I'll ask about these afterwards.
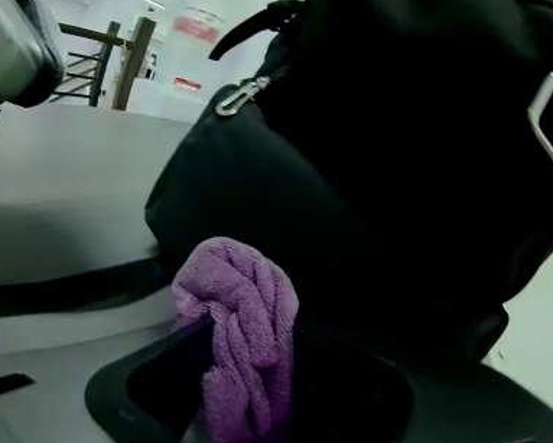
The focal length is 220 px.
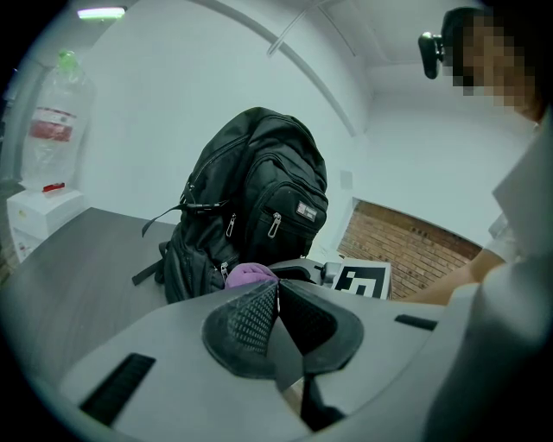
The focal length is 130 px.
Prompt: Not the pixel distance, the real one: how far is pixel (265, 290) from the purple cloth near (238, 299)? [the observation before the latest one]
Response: 0.013 meters

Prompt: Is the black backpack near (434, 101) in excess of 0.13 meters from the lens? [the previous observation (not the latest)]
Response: No

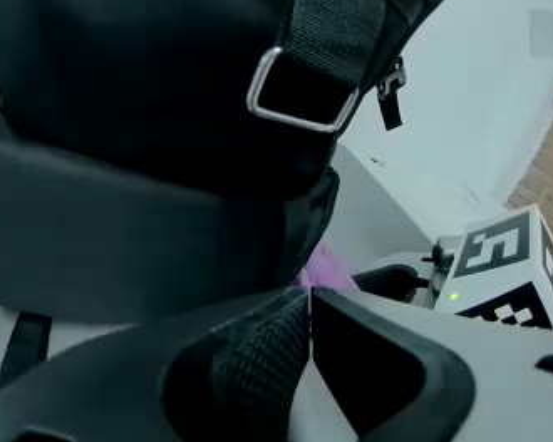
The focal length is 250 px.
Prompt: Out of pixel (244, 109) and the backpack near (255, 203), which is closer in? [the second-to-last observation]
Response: The backpack near (255, 203)

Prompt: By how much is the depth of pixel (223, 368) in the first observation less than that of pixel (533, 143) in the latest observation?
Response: 0.783 meters

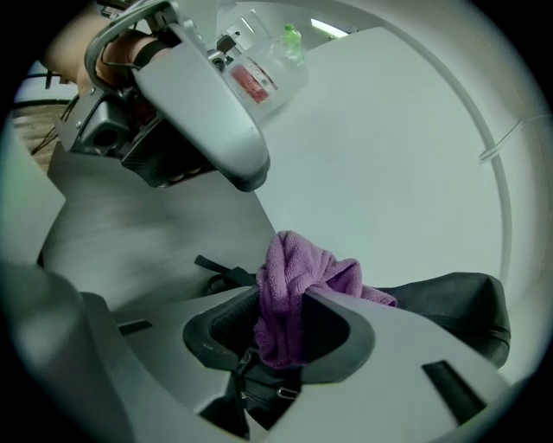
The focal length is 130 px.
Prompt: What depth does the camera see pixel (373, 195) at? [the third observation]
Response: 0.577 meters

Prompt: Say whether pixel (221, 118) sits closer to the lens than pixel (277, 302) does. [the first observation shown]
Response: No

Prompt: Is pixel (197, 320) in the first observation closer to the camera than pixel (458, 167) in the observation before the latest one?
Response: Yes

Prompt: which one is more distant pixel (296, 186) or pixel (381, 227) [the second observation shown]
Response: Pixel (381, 227)

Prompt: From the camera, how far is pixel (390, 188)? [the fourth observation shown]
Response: 0.456 meters

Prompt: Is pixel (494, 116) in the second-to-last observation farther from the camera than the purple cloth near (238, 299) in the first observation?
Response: Yes

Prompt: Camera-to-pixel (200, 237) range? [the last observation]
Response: 0.350 meters

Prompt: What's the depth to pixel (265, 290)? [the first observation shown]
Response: 0.100 meters

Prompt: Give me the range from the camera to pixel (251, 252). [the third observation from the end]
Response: 0.220 meters

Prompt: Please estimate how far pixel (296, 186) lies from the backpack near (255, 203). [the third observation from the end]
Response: 0.085 meters

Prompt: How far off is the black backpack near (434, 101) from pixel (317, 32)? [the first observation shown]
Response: 0.067 meters

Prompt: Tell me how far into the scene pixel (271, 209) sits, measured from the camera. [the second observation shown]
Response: 0.209 meters

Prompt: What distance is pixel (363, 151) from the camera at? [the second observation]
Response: 1.331 meters

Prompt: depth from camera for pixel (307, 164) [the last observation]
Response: 0.581 meters

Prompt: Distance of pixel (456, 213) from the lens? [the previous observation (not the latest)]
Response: 0.662 meters

